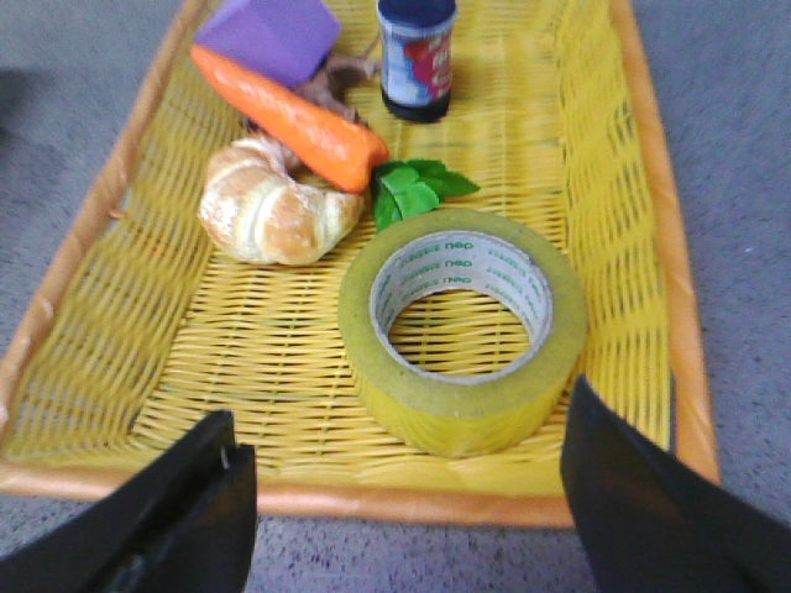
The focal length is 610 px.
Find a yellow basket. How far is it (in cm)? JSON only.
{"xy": [146, 332], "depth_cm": 32.1}
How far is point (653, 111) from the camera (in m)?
0.31
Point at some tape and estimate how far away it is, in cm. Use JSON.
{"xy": [446, 414], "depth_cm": 24.4}
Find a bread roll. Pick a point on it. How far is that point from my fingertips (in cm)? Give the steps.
Where the fingertips would meet: at (407, 449), depth ≈ 11.7 cm
Bread roll: at (262, 216), depth ≈ 32.8 cm
Forward = object depth - fingertip depth = 32.8 - 11.7 = 21.1 cm
Right of the fingertips ≈ -7.2 cm
Down from the fingertips ≈ -6.7 cm
Total distance = √(forward² + right² + down²) = √(21.1² + (-7.2)² + (-6.7)²) = 23.3 cm
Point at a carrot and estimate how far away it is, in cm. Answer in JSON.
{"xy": [336, 147], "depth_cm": 35.2}
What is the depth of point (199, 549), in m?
0.09
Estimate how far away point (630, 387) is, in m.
0.25
